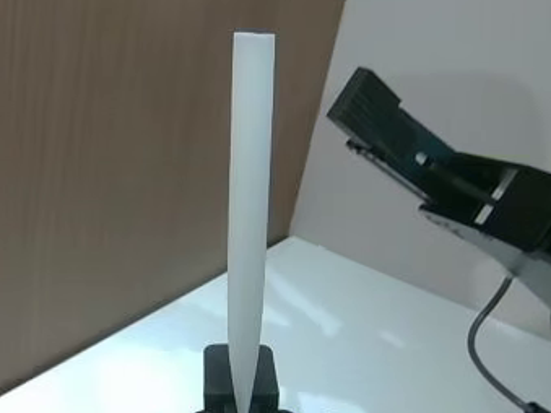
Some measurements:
**Question:** Which is further off, the point at (x=338, y=182) or the point at (x=306, y=355)?
**Answer:** the point at (x=338, y=182)

**Question:** What's the camera depth reading for the point at (x=207, y=70)?
**Answer:** around 53.8 centimeters

**Question:** Give the depth of the point at (x=155, y=98) relative to the camera.
**Answer:** around 48.8 centimeters

